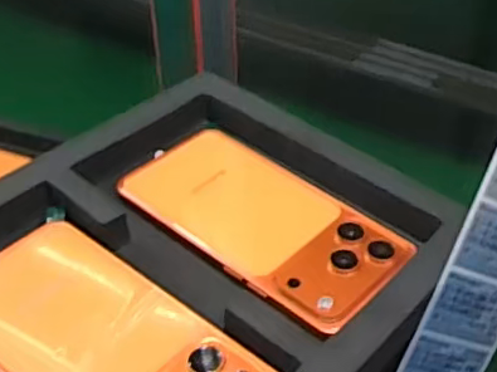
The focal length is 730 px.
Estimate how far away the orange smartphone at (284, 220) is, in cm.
39.4
